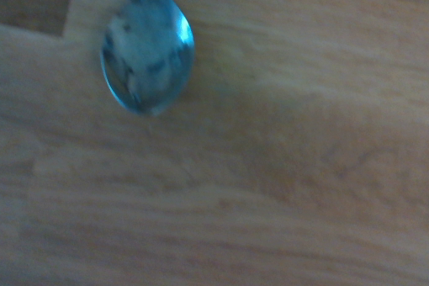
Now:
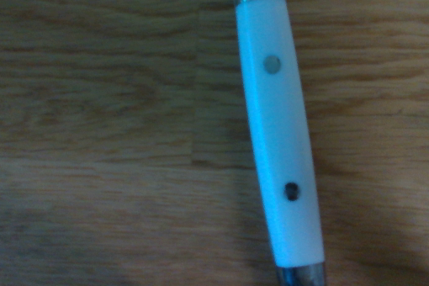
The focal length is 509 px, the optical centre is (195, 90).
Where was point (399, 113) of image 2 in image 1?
out of view
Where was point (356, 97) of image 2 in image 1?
out of view
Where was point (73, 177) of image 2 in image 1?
out of view
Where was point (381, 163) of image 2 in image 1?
out of view
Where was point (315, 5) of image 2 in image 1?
out of view
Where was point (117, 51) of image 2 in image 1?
out of view
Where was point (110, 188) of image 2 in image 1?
out of view
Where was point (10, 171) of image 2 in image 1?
out of view
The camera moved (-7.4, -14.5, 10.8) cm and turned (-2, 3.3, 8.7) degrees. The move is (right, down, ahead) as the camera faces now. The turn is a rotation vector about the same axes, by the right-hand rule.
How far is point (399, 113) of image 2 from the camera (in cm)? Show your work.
Same point in image 1: out of view, so can't triangulate
Depth by eye ≈ 15.9 cm
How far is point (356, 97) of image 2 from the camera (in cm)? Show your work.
Same point in image 1: out of view, so can't triangulate
Depth by eye ≈ 16.0 cm
